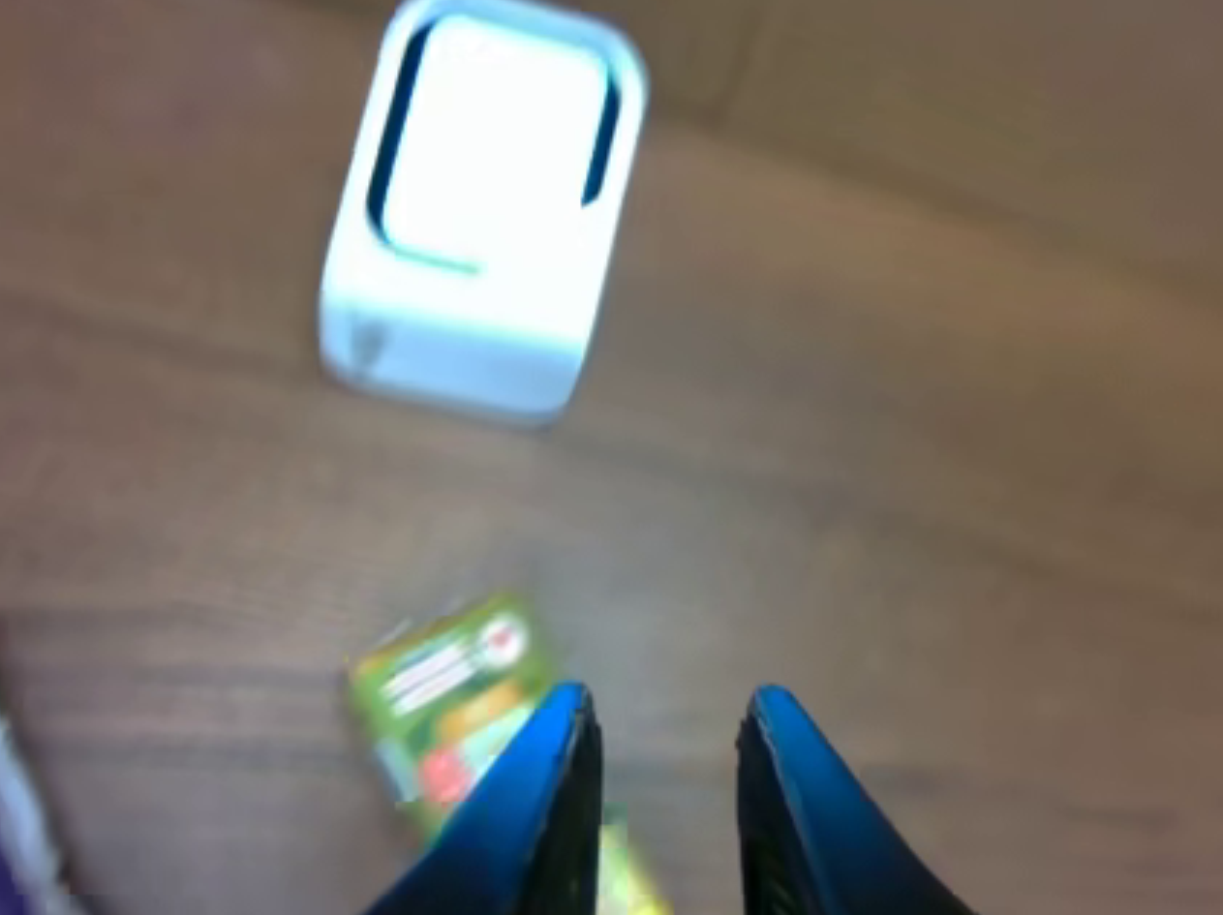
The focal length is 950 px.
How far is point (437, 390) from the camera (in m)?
0.349
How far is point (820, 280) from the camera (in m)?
0.417
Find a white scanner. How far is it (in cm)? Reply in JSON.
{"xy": [472, 193], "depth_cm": 31.1}
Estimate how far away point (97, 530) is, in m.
0.312
